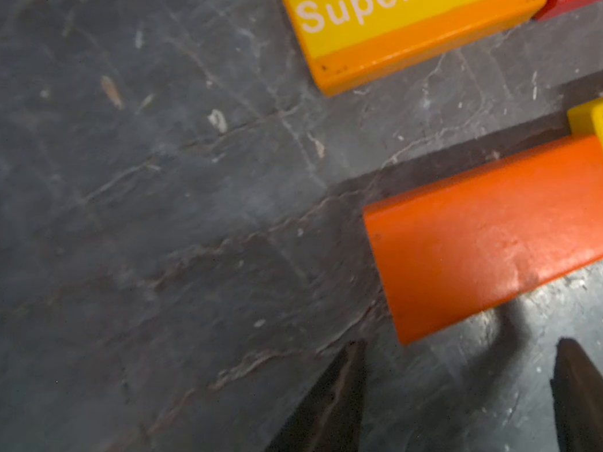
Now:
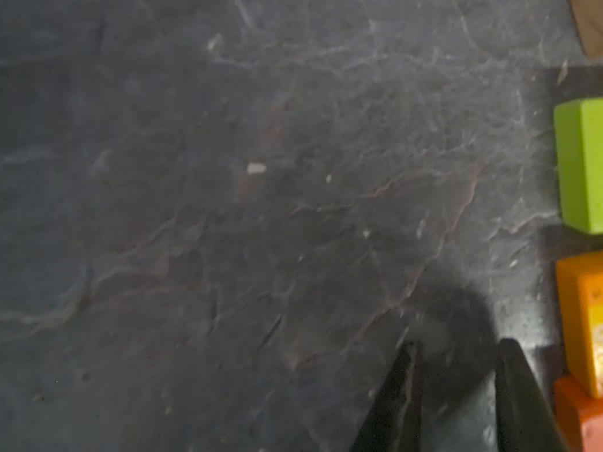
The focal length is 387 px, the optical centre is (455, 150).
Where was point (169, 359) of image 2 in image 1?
out of view
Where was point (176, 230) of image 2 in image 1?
out of view
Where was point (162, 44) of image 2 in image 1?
out of view
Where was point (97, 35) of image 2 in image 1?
out of view
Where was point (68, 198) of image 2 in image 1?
out of view
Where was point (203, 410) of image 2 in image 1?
out of view
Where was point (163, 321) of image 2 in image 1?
out of view
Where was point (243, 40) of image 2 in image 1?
out of view
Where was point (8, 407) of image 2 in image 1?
out of view
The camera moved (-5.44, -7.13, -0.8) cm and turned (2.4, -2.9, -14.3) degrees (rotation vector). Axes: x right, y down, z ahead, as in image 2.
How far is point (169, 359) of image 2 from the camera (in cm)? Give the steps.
Same point in image 1: out of view, so can't triangulate
Estimated depth: about 8.7 cm
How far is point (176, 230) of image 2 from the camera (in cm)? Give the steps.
Same point in image 1: out of view, so can't triangulate
Estimated depth: about 8.7 cm
